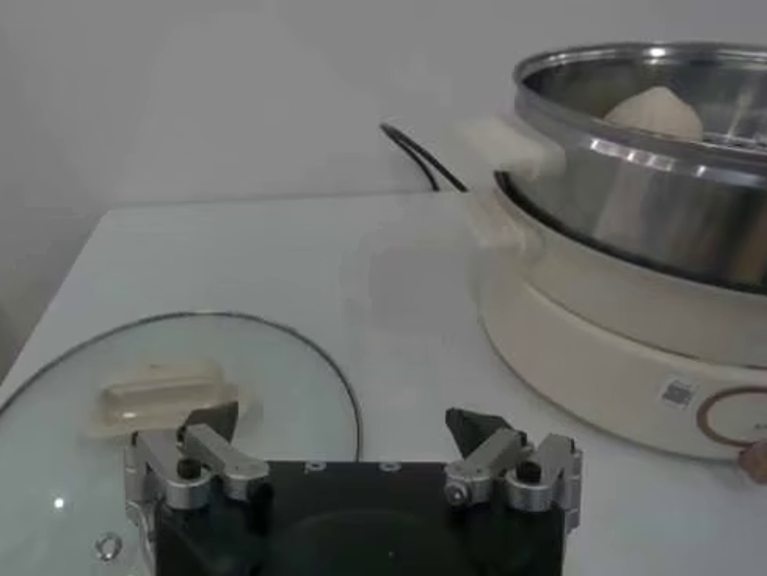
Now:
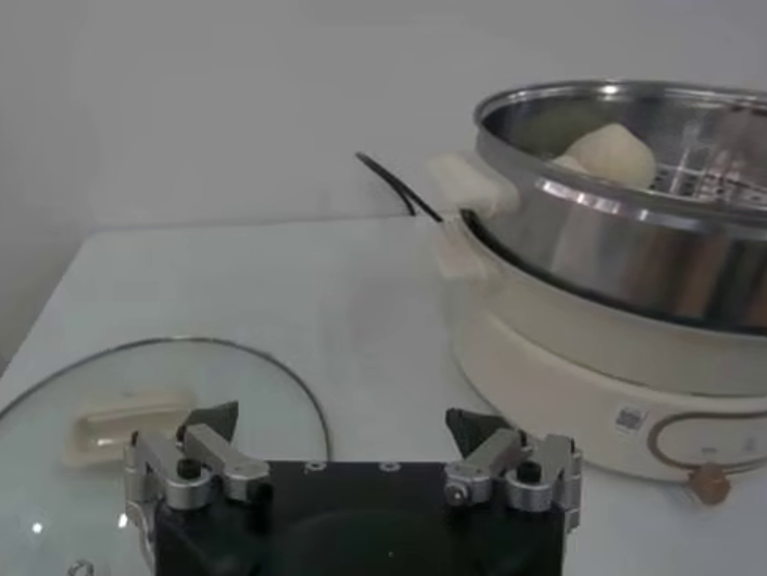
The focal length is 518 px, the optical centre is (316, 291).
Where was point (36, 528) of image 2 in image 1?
[59, 503]
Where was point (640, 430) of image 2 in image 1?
[689, 406]
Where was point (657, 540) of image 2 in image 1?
[705, 520]
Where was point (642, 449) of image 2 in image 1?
[690, 426]
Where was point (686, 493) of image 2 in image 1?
[735, 472]
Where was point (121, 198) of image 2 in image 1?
[139, 173]
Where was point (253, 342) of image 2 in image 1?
[276, 318]
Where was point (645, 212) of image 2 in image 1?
[703, 168]
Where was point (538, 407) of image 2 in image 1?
[577, 382]
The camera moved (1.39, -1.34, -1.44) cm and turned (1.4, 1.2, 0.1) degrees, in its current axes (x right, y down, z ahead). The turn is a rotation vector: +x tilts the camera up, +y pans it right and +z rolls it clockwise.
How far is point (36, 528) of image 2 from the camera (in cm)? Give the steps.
Same point in image 1: (59, 503)
Lens distortion: small
Corrected for the turn = (59, 503) rotated by (-1.4, -1.2, -0.1) degrees = (43, 521)
Parallax in x = 43 - 36 = 7 px, too small to triangulate
Estimated depth ≈ 34.5 cm
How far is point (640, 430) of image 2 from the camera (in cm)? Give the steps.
Same point in image 1: (689, 406)
Lens distortion: small
Corrected for the turn = (689, 406) rotated by (-1.4, -1.2, -0.1) degrees = (675, 417)
Parallax in x = 675 - 640 = 35 px
Pixels from centre = 675 - 316 = 359 px
Depth = (focal length * move right - pixels from centre * move ahead) / parallax = (518 * 1.39 - 359 * (-1.44)) / 35 = (720.02 - (-516.96)) / 35 = 1236.98 / 35 = 35.3 cm
